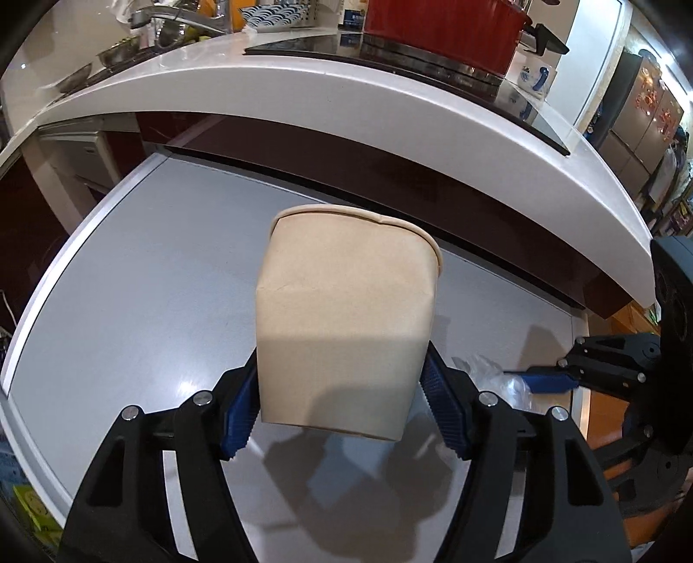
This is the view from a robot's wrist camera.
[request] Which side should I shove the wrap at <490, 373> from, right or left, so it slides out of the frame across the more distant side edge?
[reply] right
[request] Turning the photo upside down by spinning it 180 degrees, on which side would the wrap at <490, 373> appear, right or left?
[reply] left
